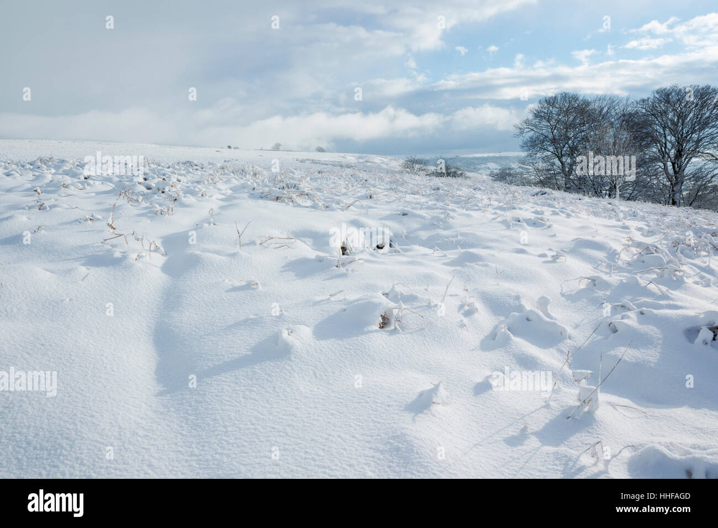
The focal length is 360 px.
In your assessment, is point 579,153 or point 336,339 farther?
point 579,153

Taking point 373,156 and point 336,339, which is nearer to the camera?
point 336,339

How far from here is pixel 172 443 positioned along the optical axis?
1.45m

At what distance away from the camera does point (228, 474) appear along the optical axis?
1.32 meters

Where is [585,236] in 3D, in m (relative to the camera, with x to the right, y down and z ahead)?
(3.16, -0.39, 5.06)

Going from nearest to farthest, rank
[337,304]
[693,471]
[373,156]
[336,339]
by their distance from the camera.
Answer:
[693,471], [336,339], [337,304], [373,156]

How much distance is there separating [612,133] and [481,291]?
2029 centimetres

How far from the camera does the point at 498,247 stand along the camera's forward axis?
4.38 m

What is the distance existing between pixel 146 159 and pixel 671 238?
10.9 m

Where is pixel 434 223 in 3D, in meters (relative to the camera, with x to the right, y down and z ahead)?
(1.06, -0.56, 5.11)

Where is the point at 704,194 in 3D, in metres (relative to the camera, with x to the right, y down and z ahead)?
(19.77, -4.00, 20.75)

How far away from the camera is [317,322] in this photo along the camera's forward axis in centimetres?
241

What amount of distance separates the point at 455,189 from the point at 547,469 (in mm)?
7980

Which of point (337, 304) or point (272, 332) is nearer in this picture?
point (272, 332)

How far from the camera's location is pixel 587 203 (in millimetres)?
8852

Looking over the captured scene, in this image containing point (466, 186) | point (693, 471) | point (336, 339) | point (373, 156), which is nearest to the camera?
point (693, 471)

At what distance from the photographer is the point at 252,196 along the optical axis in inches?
228

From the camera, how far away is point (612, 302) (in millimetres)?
3043

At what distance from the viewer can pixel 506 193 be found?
9.12 metres

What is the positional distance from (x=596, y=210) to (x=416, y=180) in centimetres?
436

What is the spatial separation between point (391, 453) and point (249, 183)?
617 cm

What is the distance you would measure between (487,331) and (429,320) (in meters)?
0.41
